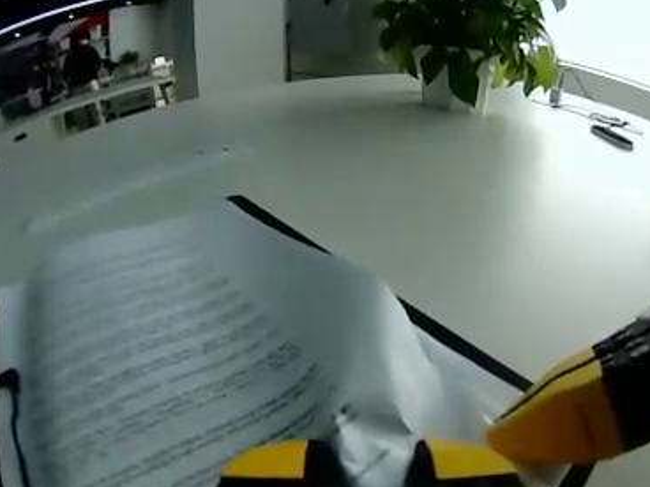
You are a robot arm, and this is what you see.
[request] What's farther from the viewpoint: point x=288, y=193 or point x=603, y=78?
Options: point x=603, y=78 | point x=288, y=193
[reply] point x=603, y=78
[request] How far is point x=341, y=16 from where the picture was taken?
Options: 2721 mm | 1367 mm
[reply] 2721 mm
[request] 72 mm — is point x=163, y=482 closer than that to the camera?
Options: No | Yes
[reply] No
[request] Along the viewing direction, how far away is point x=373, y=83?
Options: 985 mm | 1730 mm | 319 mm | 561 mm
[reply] 985 mm
